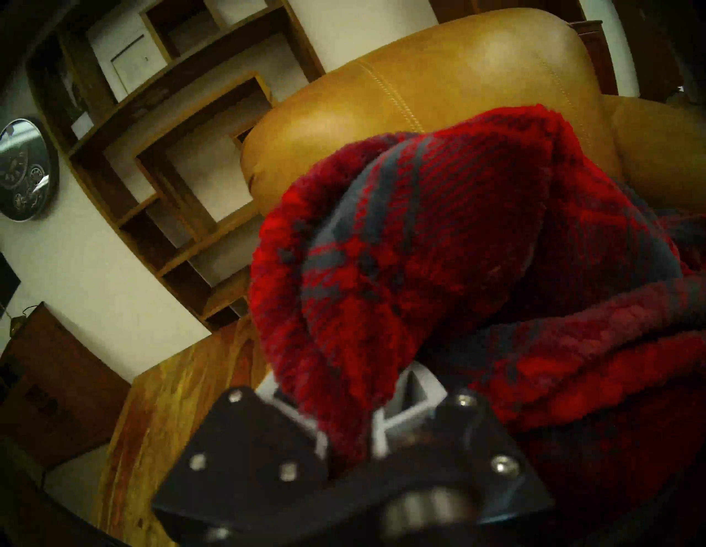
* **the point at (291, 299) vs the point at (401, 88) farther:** point at (401, 88)
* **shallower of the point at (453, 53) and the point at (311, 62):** point at (453, 53)
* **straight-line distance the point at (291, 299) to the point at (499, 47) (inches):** 21.8
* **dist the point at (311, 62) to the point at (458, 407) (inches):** 50.3
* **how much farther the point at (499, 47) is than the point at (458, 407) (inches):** 11.9
